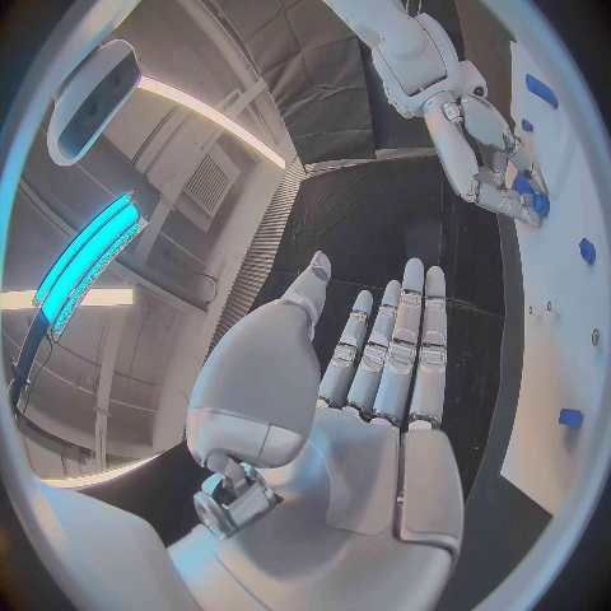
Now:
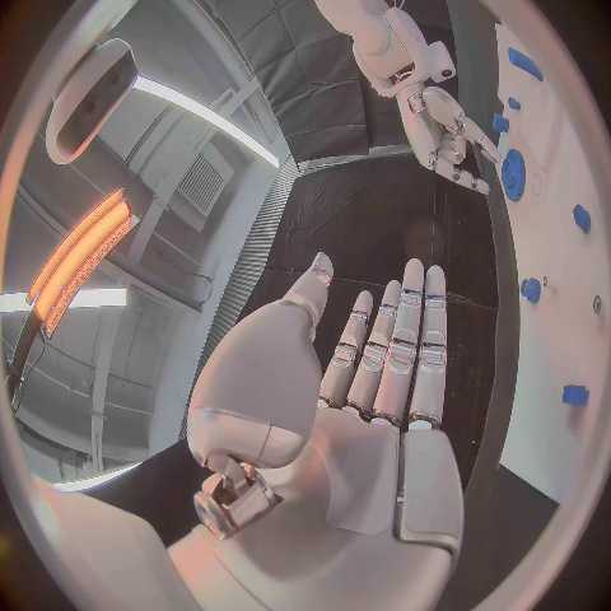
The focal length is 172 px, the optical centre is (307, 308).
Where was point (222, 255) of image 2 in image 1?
[228, 255]
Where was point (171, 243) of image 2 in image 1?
[177, 243]
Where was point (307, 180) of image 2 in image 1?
[314, 182]
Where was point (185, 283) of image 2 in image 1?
[191, 282]
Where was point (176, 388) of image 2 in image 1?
[181, 387]
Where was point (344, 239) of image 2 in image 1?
[350, 243]
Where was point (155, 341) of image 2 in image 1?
[161, 340]
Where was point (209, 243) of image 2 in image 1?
[215, 243]
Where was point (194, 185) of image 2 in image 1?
[200, 185]
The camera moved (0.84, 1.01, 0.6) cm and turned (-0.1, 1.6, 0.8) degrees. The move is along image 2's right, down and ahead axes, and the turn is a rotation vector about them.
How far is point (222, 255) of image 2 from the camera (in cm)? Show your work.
In image 1: (228, 255)
Lens distortion: too large to triangulate
Estimated depth ≈ 202.6 cm
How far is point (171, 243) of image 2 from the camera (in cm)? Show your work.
In image 1: (177, 243)
Lens distortion: too large to triangulate
Estimated depth ≈ 182.2 cm
